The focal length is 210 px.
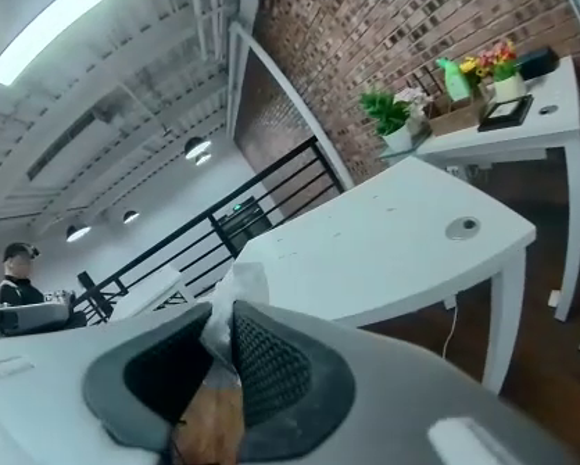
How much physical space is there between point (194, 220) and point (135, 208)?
3.00 m

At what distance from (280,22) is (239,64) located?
134.0 centimetres

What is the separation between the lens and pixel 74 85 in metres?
0.94

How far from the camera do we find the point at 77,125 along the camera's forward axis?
1.29 m

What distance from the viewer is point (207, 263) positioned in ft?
17.08

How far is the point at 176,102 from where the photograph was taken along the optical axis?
8.837 feet

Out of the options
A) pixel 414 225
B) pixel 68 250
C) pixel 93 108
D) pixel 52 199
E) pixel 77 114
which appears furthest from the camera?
pixel 68 250

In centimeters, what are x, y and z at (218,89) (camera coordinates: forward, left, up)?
(292.9, 112.5, 247.4)

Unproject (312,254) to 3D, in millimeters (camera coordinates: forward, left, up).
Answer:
(589, -63, -60)

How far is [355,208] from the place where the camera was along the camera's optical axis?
0.67 metres

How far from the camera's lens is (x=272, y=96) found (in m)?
2.38

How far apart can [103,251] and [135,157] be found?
2.31 metres

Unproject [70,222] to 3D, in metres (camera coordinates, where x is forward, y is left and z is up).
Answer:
(2.885, 4.589, -0.013)

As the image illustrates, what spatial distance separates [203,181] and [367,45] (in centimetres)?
422.0

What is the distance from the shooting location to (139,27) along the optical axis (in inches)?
40.77

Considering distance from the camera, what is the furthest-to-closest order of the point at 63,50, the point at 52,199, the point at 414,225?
the point at 52,199, the point at 63,50, the point at 414,225

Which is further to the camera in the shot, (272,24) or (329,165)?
(329,165)

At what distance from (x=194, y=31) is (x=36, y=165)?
2.45 metres

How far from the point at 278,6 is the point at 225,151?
370.9cm

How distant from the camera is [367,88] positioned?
1.31 metres

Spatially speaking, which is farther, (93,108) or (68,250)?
(68,250)

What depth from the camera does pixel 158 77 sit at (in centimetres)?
178.4

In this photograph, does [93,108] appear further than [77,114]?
Yes
